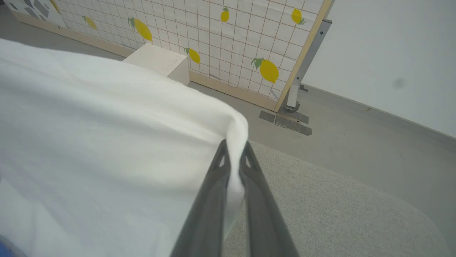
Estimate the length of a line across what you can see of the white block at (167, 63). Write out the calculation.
Real size ≈ 25.1 cm
Endpoints: (135, 51), (188, 71)
Size in pixels = √((188 - 135)² + (71 - 51)²) = 57 px
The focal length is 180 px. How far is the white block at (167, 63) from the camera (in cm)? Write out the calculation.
Distance from the camera = focal length × real size / size in pixels = 180 × 25.1 / 57 = 79.3 cm
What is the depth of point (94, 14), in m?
0.816
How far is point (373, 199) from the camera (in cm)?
28.7
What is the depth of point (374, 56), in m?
0.668
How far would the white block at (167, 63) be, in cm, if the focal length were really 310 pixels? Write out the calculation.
Distance from the camera = focal length × real size / size in pixels = 310 × 25.1 / 57 = 136.5 cm
